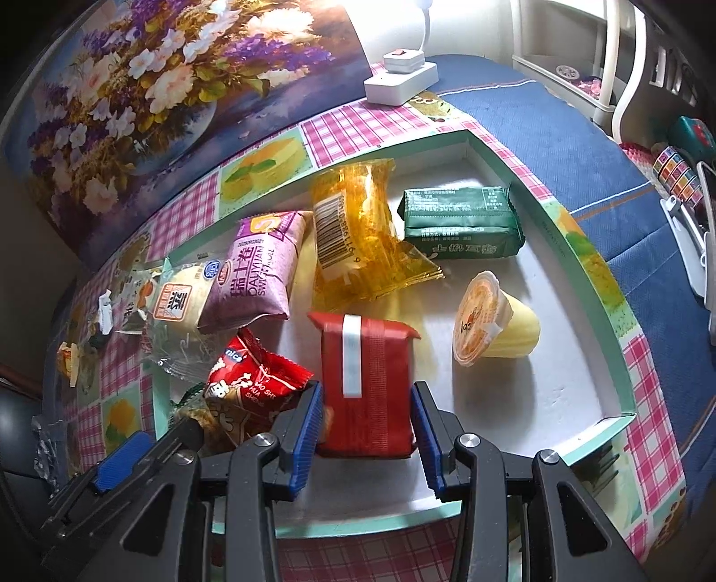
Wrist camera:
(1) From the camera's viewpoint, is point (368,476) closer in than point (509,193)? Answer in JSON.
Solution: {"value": true}
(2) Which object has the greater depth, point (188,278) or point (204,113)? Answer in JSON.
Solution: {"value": "point (204,113)"}
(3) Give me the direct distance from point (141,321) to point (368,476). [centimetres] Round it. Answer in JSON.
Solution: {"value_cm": 26}
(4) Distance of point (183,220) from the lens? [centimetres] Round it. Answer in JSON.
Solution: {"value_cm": 28}
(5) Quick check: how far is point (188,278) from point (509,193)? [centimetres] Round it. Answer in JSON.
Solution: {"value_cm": 24}
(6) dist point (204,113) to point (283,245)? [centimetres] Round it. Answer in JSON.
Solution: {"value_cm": 28}
